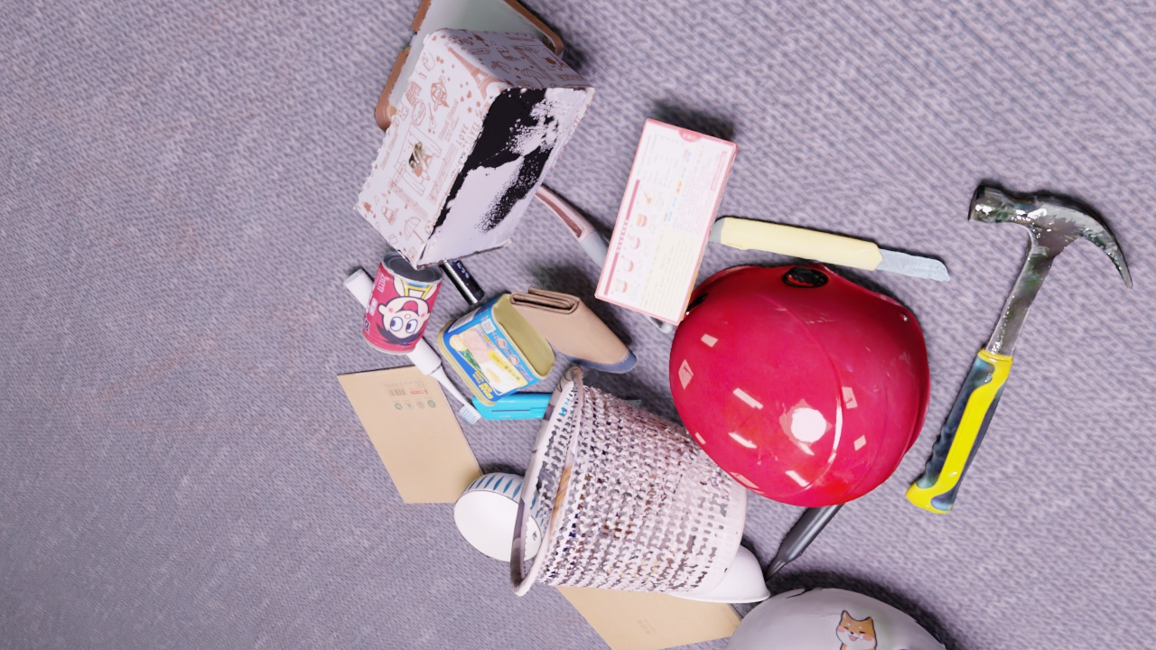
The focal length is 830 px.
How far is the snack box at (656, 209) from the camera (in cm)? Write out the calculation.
Edges: (692, 131), (638, 312)
Actual size ≈ 15.8 cm
Size in pixels = √((692 - 638)² + (312 - 131)²) = 189 px
Distance = focal length × actual size / size in pixels = 830 × 15.8 / 189 = 69.4 cm
